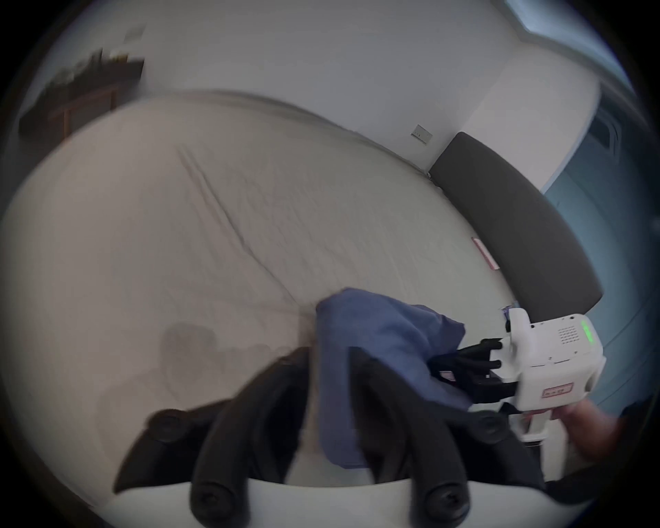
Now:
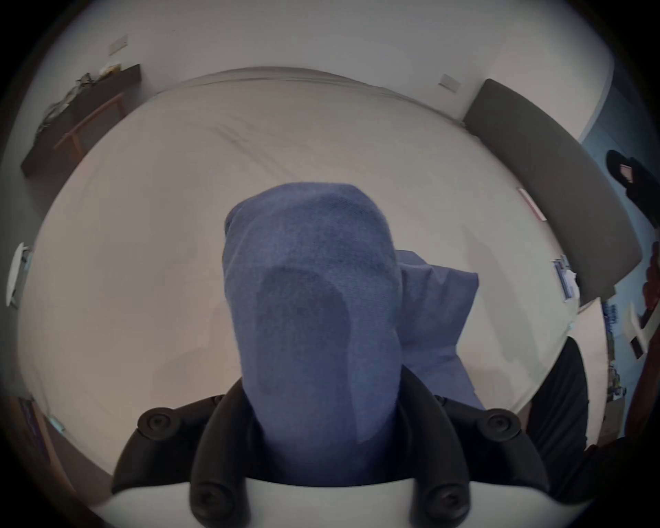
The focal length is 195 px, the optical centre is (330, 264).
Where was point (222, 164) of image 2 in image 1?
[165, 186]
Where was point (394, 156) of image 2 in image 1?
[339, 201]
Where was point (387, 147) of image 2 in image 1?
[334, 191]
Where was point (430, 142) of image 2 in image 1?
[385, 189]
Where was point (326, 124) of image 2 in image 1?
[279, 161]
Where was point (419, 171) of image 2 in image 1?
[362, 217]
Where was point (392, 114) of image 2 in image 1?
[353, 158]
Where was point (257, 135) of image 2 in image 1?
[208, 162]
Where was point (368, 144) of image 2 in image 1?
[315, 185]
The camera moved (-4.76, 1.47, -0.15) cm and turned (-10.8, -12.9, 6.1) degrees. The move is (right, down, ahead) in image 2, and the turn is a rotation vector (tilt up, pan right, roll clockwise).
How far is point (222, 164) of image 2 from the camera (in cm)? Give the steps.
Same point in image 1: (165, 186)
Lens distortion: too large to triangulate
Depth: about 23.5 cm
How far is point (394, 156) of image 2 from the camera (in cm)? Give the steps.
Same point in image 1: (339, 201)
Lens distortion: too large to triangulate
Depth: about 34.6 cm
